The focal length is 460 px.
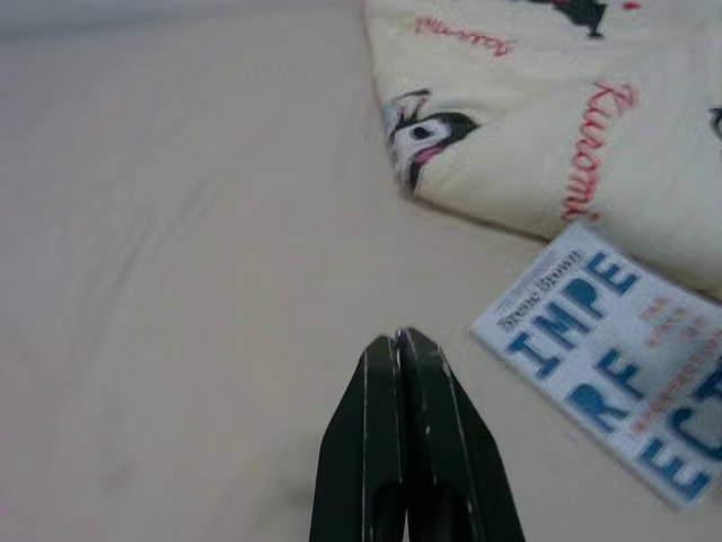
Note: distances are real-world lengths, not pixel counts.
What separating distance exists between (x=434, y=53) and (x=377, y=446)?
60.7 centimetres

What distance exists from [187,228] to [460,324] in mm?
319

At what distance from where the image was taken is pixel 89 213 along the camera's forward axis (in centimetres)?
54.8

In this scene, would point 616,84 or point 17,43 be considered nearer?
point 616,84

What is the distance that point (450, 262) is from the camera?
1.507ft

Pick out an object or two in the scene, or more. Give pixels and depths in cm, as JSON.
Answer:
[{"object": "book", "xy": [615, 408], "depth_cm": 36.0}]

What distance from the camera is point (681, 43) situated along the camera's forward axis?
47.0 centimetres

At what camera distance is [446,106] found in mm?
515

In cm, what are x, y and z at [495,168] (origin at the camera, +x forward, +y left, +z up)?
(44.0, -12.5, 9.7)

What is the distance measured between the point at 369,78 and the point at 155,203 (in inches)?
13.25

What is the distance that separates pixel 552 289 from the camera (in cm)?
41.2

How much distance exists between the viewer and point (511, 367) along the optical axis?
15.54 inches

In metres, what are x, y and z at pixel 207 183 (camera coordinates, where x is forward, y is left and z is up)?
(0.561, 0.193, 0.106)

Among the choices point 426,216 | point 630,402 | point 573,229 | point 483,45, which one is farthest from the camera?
point 483,45

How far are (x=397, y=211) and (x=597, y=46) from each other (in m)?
0.342

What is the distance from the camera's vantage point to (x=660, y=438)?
13.57 inches

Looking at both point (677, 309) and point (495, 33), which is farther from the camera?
point (495, 33)

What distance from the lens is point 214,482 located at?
36.5cm
